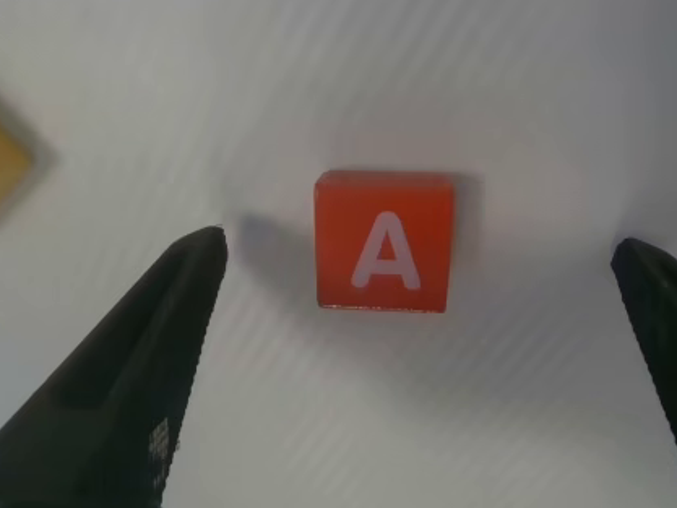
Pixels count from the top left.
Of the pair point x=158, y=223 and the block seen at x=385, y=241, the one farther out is point x=158, y=223.
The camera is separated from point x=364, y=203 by 11.3 centimetres.
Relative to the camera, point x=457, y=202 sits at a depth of 12.6 centimetres.
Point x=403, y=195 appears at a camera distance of 11.1 centimetres.
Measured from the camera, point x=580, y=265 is 12.7 centimetres away.
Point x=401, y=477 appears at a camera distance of 15.7 centimetres.
